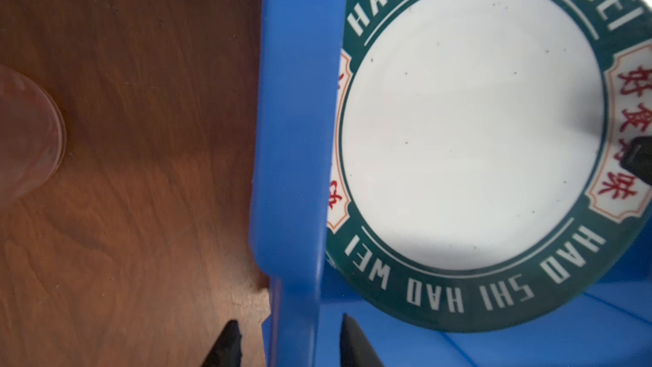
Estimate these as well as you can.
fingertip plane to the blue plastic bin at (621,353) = 0.035 metres
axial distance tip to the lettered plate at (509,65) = 0.101 metres
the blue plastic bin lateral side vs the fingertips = right
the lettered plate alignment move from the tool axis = right by 0.120 metres, then up by 0.062 metres
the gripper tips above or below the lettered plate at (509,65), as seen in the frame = below
